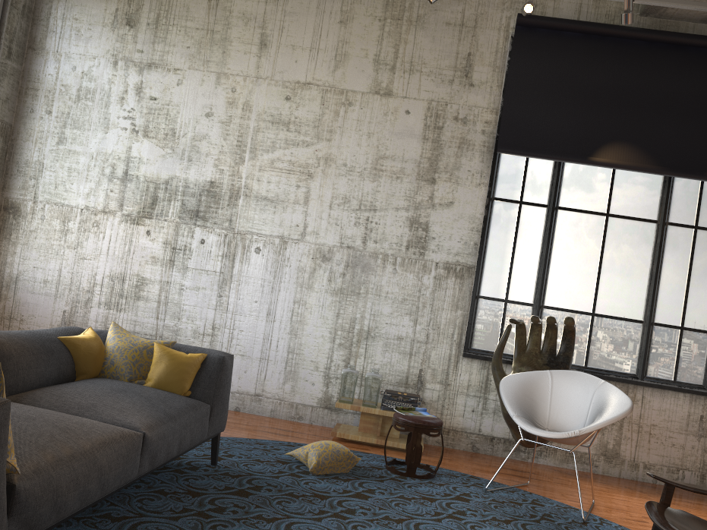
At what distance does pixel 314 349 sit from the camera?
275 inches

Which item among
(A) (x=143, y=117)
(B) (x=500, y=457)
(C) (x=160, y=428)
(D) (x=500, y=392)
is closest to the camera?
(C) (x=160, y=428)

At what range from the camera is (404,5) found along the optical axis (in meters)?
7.13

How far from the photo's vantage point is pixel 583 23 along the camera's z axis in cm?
681

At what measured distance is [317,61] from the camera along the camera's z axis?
23.5 ft

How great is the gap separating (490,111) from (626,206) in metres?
1.70

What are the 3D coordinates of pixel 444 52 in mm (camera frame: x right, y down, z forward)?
(952, -2216, 7060)

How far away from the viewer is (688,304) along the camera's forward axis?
6.78 m

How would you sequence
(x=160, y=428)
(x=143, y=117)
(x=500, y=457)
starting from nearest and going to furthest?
(x=160, y=428) < (x=500, y=457) < (x=143, y=117)

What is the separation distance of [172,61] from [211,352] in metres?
4.00

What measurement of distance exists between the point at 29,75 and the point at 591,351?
6.70 metres

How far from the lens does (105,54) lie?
24.2 ft

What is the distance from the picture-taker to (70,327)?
459 cm

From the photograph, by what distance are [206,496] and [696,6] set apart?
559cm

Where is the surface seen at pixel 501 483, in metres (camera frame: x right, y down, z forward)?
(1.25, 1.84, 5.63)

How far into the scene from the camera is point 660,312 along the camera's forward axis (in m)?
6.79

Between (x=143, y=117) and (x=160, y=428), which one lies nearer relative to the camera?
(x=160, y=428)

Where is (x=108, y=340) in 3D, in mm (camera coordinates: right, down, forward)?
(-1644, 507, 4528)

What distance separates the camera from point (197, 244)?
716 centimetres

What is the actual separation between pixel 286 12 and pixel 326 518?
5325 millimetres

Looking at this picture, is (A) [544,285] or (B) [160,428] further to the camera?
(A) [544,285]

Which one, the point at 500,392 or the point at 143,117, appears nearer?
the point at 500,392

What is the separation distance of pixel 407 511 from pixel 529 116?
4289mm
